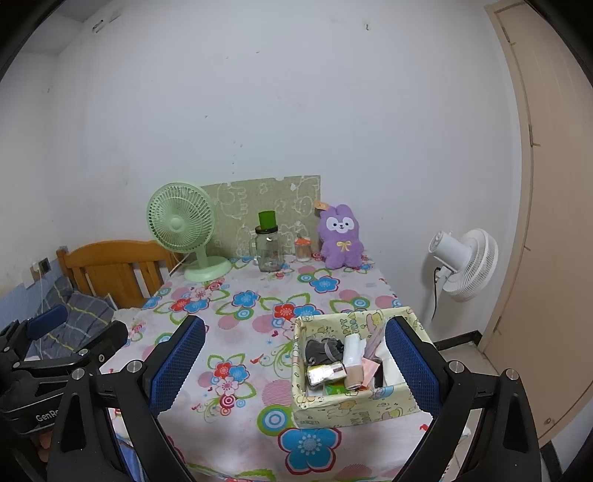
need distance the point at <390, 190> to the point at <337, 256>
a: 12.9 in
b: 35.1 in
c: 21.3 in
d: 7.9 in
a
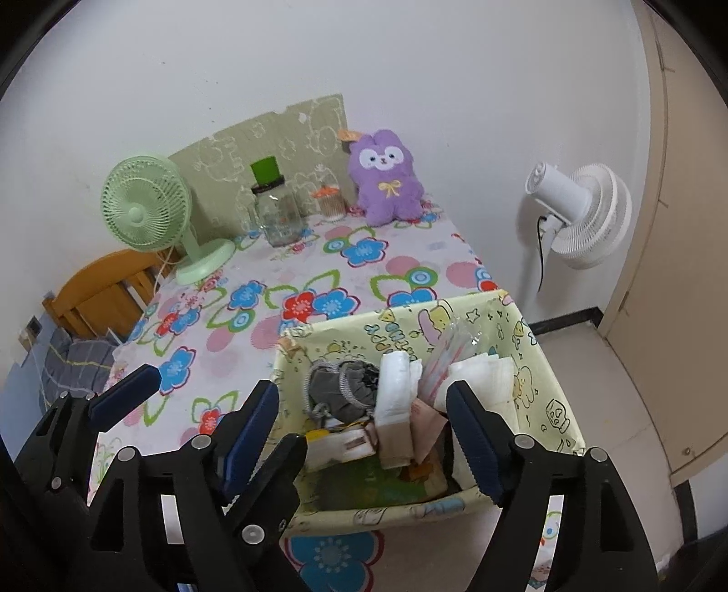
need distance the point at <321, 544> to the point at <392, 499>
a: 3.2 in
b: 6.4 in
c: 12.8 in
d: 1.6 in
a
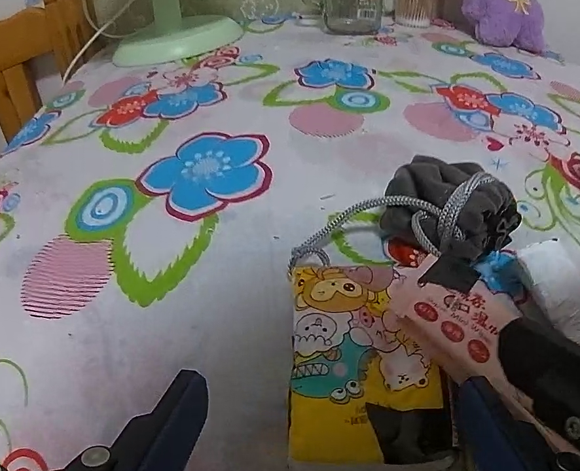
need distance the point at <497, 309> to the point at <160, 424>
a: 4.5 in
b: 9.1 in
a
